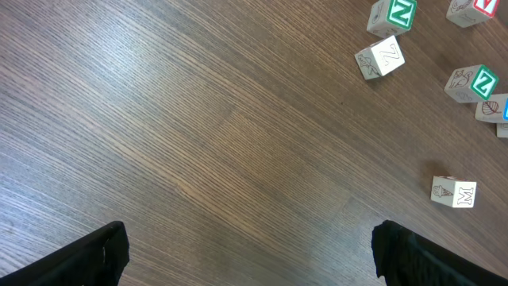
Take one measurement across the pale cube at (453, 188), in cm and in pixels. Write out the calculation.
True size ≈ 3.2 cm
Edge pixels: (450, 206), (456, 178)
Size in pixels = √((456 − 450)² + (206 − 178)²) = 29 px
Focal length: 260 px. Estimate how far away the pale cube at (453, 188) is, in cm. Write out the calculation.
Distance from the camera = focal length × true size ÷ size in pixels = 260 × 3.2 ÷ 29 = 28.7 cm
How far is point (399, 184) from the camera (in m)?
0.302
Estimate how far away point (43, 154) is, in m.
0.223
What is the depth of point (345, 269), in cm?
29.7
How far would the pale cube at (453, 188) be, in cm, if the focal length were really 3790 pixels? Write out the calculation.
Distance from the camera = focal length × true size ÷ size in pixels = 3790 × 3.2 ÷ 29 = 418.2 cm
